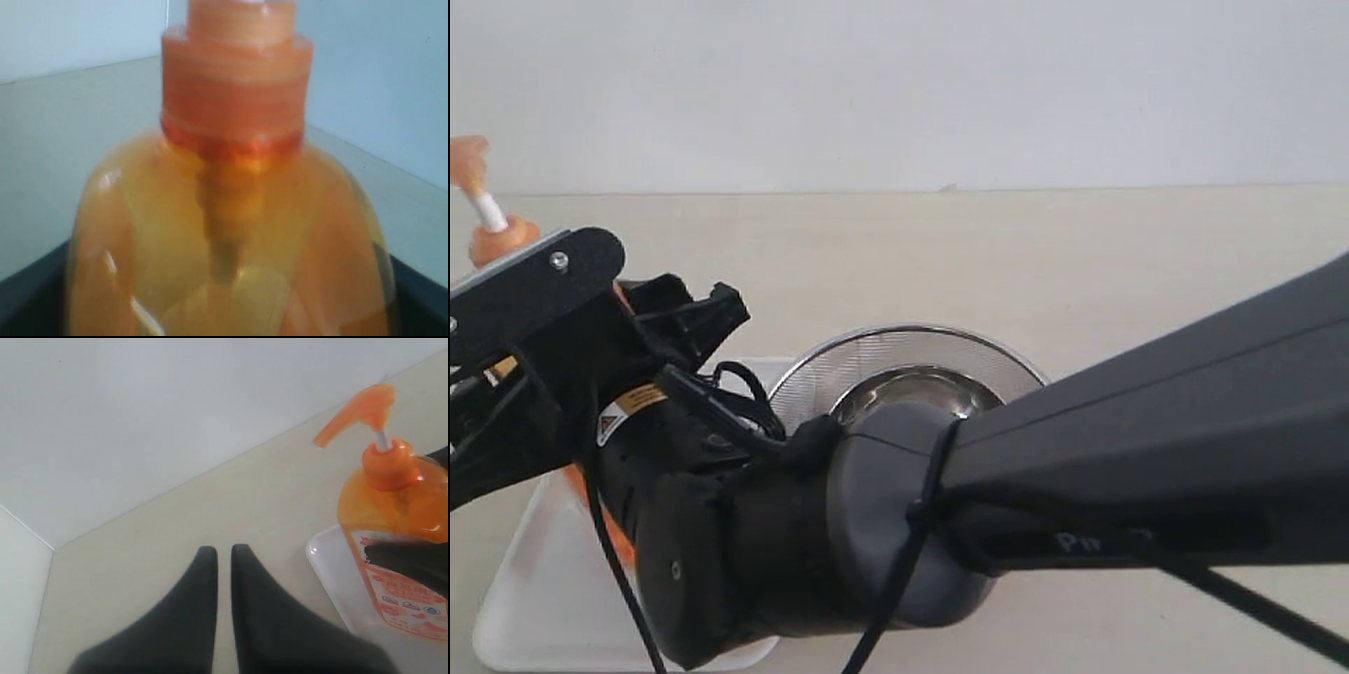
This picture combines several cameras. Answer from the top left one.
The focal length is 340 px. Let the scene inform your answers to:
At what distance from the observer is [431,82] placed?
0.438 meters

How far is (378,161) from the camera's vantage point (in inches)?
20.57

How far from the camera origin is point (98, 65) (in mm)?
710

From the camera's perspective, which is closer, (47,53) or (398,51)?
(398,51)

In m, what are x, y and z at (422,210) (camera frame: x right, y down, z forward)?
(0.246, 0.072, 0.431)

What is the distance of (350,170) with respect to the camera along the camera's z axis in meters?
0.493

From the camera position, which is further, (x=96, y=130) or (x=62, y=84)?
(x=62, y=84)

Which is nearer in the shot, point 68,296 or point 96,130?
point 68,296

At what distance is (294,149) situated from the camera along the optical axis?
523 millimetres

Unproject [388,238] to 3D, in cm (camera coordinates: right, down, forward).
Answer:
(18.2, 9.4, 38.3)

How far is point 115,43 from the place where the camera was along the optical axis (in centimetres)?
70.3

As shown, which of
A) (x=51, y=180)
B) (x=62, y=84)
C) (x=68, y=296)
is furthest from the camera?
(x=62, y=84)

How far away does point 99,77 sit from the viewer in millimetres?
693

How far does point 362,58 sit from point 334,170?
0.161 m

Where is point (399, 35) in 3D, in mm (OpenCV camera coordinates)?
(225, -150, 444)

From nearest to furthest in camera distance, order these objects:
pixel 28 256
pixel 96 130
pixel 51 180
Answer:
pixel 28 256, pixel 51 180, pixel 96 130

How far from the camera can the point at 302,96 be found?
58.7 centimetres

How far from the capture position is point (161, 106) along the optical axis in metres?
0.614

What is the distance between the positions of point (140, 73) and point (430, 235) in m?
0.593

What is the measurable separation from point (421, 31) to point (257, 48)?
239mm

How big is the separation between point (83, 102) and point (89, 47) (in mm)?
134

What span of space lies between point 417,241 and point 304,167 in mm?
157

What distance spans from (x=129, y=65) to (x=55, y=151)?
36.2cm
